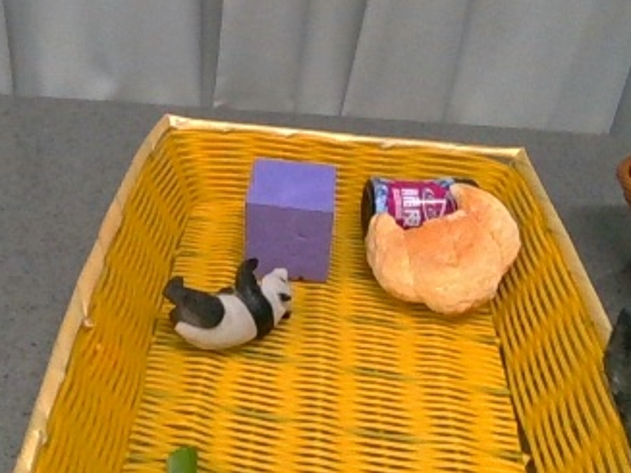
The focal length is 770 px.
Input: Find a yellow woven tray and give the pixel.
Output: column 93, row 296
Input: Pixel column 450, row 178 is less than 10 in from camera, true?
Output: no
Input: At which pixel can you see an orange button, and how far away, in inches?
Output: This photo doesn't show any orange button.
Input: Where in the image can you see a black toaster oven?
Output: I don't see any black toaster oven in this image.
